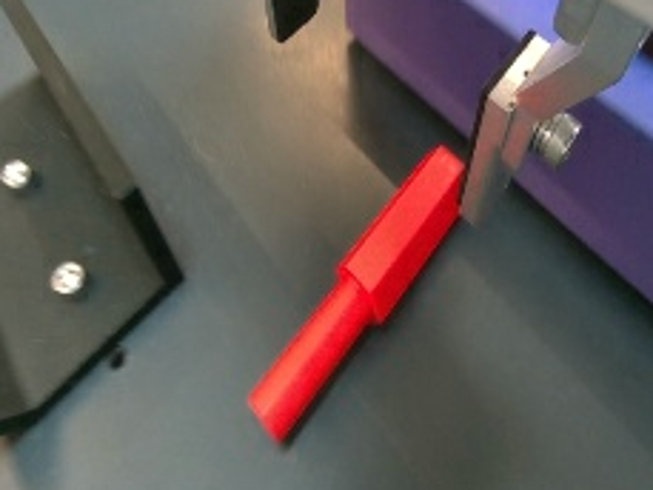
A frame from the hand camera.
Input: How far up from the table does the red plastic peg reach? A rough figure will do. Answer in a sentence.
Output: Its top is 2 centimeters up.
